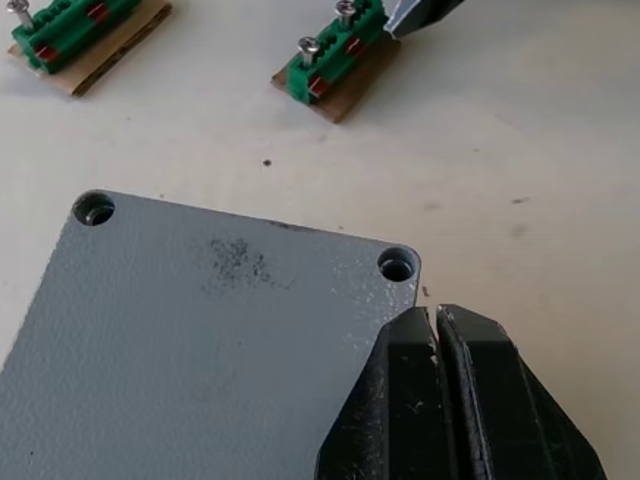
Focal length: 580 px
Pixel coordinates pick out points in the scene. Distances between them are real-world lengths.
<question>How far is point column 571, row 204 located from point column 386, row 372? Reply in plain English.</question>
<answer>Straight line: 13.0 centimeters.</answer>
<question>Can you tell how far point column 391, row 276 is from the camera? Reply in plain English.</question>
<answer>That's 11.2 centimeters.</answer>
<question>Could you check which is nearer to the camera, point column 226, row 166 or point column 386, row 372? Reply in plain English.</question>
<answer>Point column 386, row 372 is nearer.</answer>
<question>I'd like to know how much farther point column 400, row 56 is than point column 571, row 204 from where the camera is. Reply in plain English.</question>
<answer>My estimate is 3.2 centimeters.</answer>
